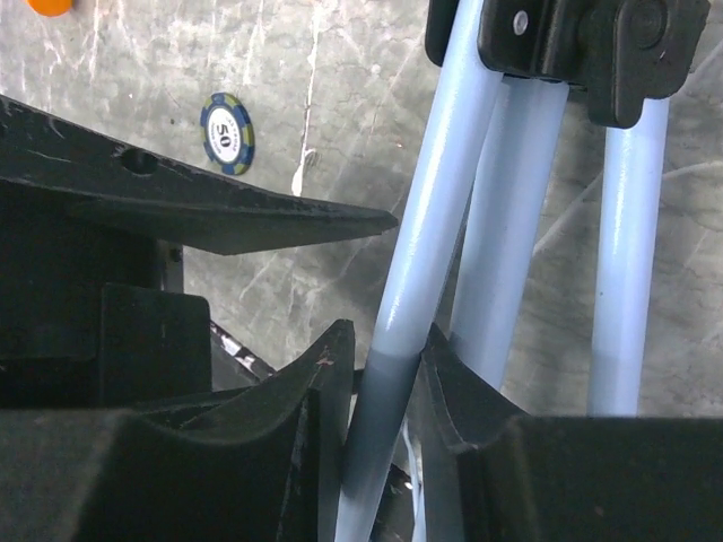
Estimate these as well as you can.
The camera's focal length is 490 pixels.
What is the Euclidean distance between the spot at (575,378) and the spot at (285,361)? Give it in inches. around 6.4 inches
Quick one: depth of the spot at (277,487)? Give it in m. around 0.064 meters
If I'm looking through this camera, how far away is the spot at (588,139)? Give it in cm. around 13.9 centimeters
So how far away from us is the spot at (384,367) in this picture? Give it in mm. around 116 millimeters
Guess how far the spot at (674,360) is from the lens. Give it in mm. around 140 millimeters
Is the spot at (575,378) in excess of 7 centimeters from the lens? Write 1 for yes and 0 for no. 1
